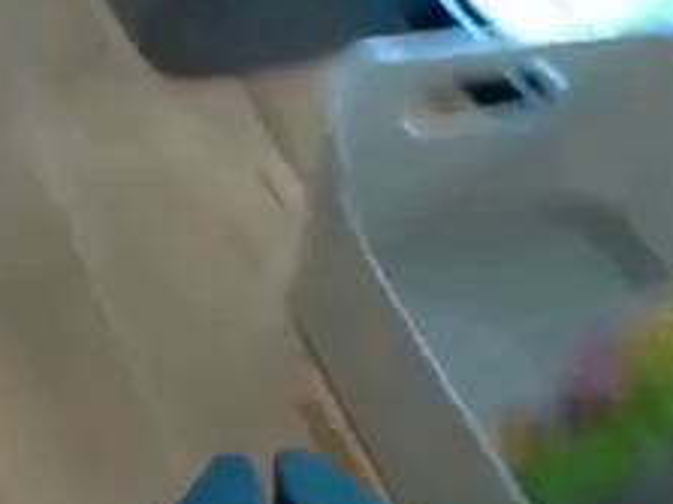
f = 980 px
> Report the depth value at point (258, 312). Answer in a sentence.
The estimated depth of point (258, 312) from the camera is 12.4in.
> Report the depth value at point (436, 245). Answer in a sentence.
The estimated depth of point (436, 245) from the camera is 13.6in.
> Report the depth value at point (185, 64). Answer in a sentence.
The estimated depth of point (185, 64) from the camera is 15.1in.
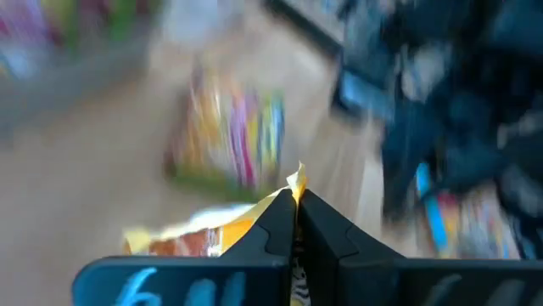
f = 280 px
> Report the depth value at point (55, 97). Answer in a sentence.
The estimated depth of point (55, 97) from the camera is 8.0in.
> Report the depth value at point (74, 208). Answer in a sentence.
The estimated depth of point (74, 208) from the camera is 7.2in.
> Report the depth value at point (205, 36). Answer in a sentence.
The estimated depth of point (205, 36) from the camera is 14.3in.
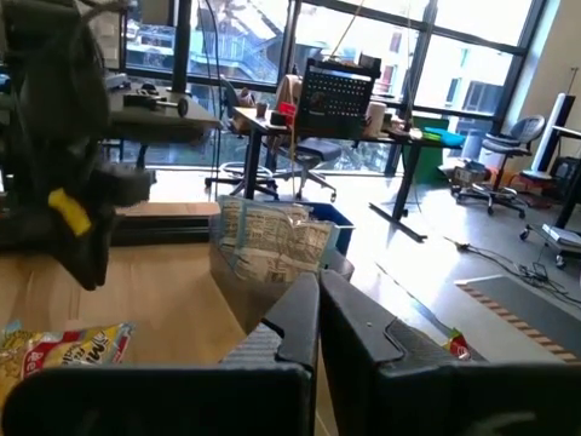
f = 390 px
> Report the depth value at point (312, 93). Answer in a sentence.
The estimated depth of point (312, 93) from the camera is 88.0in.
> Report the depth value at point (224, 74). Answer in a sentence.
The estimated depth of point (224, 74) from the camera is 137.2in.
> Report the depth value at point (270, 126). Answer in a sentence.
The estimated depth of point (270, 126) from the camera is 95.7in.
